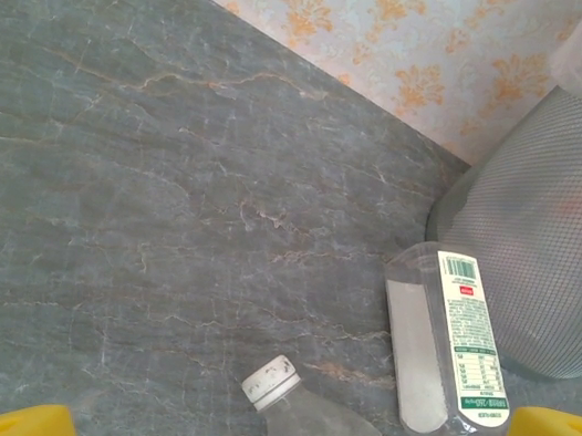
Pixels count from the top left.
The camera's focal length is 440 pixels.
[request] Before I go further, how long is the white label located at (x=482, y=403), in centimeters? Leave out the unit.
[reply] 11.7
